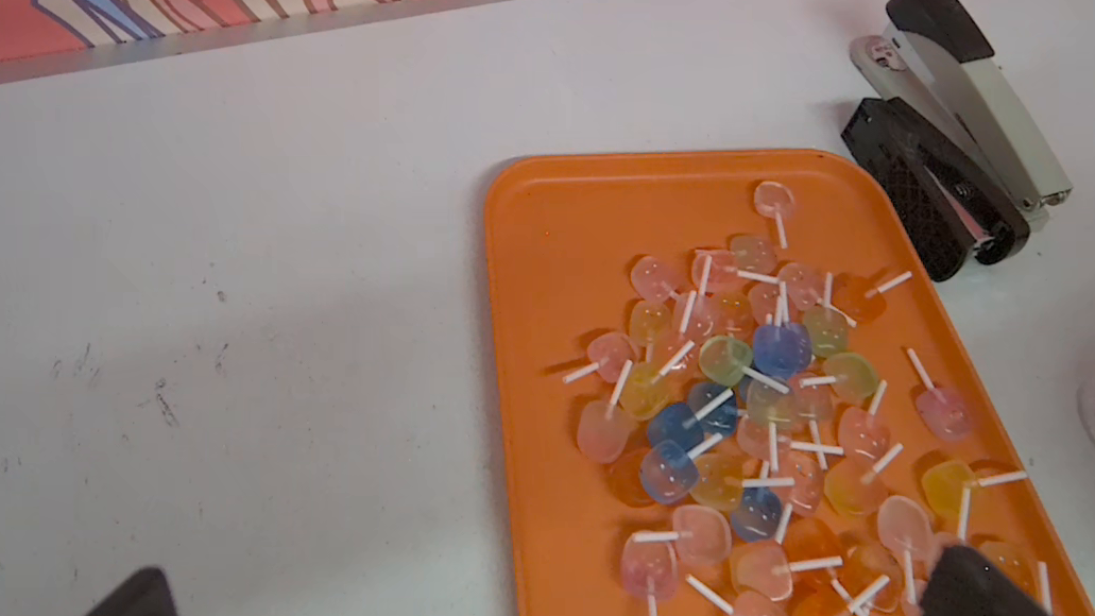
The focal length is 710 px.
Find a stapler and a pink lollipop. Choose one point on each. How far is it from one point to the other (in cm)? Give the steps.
Stapler: at (951, 142), depth ≈ 40.0 cm
Pink lollipop: at (943, 412), depth ≈ 32.5 cm
Gap in the image plane ≈ 13.1 cm
Depth gap = 40.0 − 32.5 = 7.5 cm
Total distance = √(gap in the image plane² + depth gap²) = √(13.1² + 7.5²) = 15.1 cm
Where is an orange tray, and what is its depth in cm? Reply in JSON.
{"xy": [575, 212], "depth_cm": 37.5}
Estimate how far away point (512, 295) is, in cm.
34.1
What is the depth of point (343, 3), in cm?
48.4
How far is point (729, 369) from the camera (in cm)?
32.2
